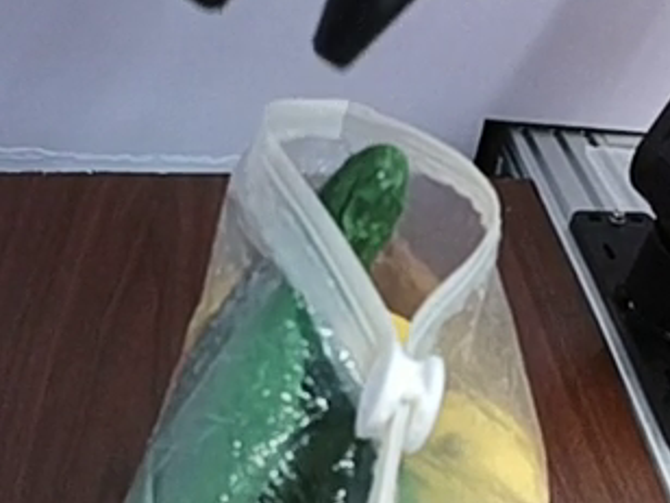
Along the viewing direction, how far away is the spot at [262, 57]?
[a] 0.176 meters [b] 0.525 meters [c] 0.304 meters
b
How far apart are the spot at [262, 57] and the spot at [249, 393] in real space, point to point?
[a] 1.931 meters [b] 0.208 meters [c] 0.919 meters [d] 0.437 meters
d
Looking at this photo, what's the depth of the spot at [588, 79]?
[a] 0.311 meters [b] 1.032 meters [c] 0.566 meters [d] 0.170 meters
c
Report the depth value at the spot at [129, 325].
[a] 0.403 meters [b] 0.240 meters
a
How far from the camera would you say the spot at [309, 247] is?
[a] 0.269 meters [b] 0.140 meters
b
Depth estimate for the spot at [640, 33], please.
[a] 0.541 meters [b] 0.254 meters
a
